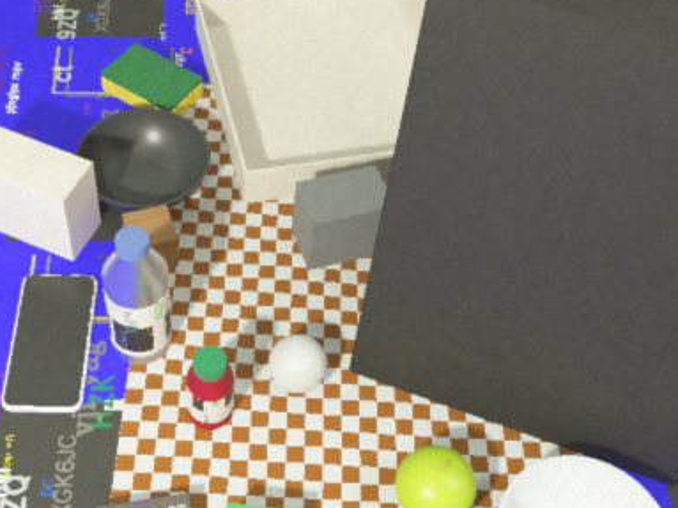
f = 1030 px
Input: Farther one, the bin at x=310, y=76 or the phone at x=50, y=344? Reply in plain English.
Output: The bin is further away.
Input: Is the surface at x=485, y=46 at a shallower depth than the surface at x=179, y=38? Reply YES or NO.
Output: YES.
Input: What's the distance to the surface at x=284, y=52 from the camera position? Roughly is fine. Reply in plain English.
Output: The surface at x=284, y=52 sits about 1.3m away.
Input: Which has the larger depth value, the surface at x=163, y=82 or the surface at x=153, y=413? Reply in plain English.
Output: Looks like the surface at x=163, y=82.
Input: Looking at this photo, what's the depth of the surface at x=374, y=161? Roughly is fine. Reply in plain English.
Output: 1.2m from the camera.
Input: Find the depth of the surface at x=250, y=131. Roughly is fine. Reply in plain English.
Output: Somewhere near 1.2m.
Input: In three-dimensional space, how far apart are the phone at x=50, y=344 and the bin at x=310, y=76? Roughly is fine. Reply in plain English.
Output: It's about 0.5m.
Input: need distance the surface at x=485, y=46 to the surface at x=153, y=413
Roughly is fine. Reply in plain English.
Output: It comes to 0.5m.
